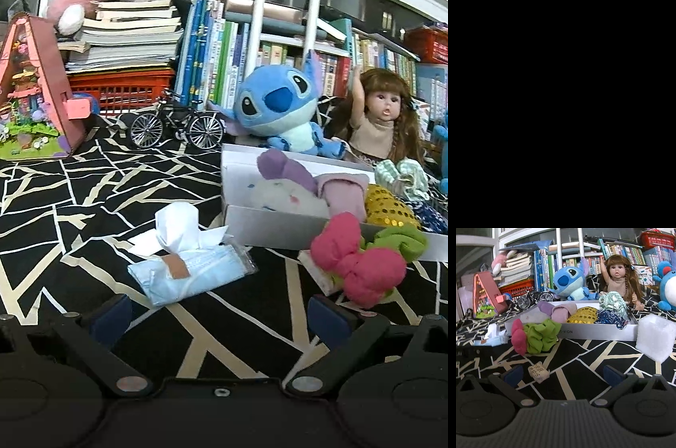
### the depth at the doll at 380,120, in millimetres?
502

### the depth at the pink toy house at 28,104, in millimetres?
384

### the depth at the point at 445,83, in millimetres?
557

### the depth at the Stitch plush at 280,104, in millimetres?
458

